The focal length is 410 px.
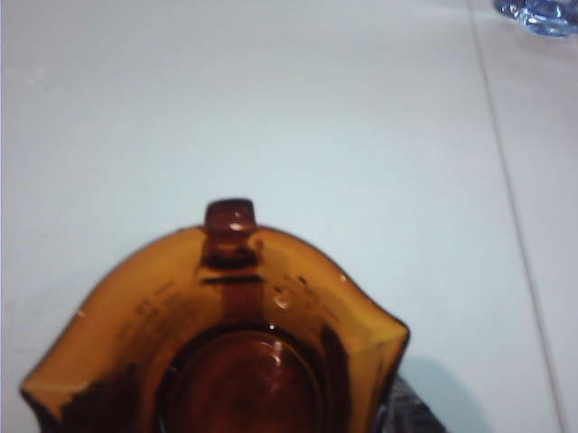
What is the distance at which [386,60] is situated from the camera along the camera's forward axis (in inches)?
8.70

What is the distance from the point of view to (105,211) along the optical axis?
163 millimetres

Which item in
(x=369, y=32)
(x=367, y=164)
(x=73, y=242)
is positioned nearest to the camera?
(x=73, y=242)

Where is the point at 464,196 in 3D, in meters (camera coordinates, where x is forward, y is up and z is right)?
(0.173, 0.008, 0.072)

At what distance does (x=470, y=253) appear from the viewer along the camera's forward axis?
0.519ft

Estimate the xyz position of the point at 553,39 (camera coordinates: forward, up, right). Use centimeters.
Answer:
(23.7, 10.2, 15.0)

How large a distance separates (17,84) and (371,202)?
18.0cm

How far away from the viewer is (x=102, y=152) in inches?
7.05

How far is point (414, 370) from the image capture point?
0.439ft

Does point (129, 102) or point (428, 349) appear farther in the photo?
point (129, 102)

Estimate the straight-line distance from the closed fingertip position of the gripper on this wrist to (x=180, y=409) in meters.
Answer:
0.033

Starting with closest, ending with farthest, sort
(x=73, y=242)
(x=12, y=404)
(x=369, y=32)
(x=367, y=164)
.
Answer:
(x=12, y=404) → (x=73, y=242) → (x=367, y=164) → (x=369, y=32)

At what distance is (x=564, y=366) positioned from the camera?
0.136m

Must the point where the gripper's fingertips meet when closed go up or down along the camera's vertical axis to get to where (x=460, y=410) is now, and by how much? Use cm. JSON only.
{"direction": "down", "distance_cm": 2.3}

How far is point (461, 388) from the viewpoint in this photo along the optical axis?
0.131m

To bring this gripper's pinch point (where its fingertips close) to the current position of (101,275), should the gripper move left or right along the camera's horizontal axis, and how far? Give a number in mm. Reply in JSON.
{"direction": "left", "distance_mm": 60}

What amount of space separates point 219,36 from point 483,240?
6.75 inches

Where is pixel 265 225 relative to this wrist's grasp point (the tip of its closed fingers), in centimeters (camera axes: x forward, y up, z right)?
(6.0, 3.3, -0.2)

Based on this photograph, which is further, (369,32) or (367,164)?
(369,32)

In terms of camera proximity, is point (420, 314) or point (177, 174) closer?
point (420, 314)

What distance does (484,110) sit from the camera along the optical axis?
0.202 metres

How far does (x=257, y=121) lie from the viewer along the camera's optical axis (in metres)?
0.193

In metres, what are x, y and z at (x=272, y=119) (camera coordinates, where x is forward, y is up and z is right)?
(0.194, 0.045, -0.010)

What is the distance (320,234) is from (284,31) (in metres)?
0.133

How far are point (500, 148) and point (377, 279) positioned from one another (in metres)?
0.092

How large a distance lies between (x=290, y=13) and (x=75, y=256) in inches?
7.02

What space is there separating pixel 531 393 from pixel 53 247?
0.172 metres
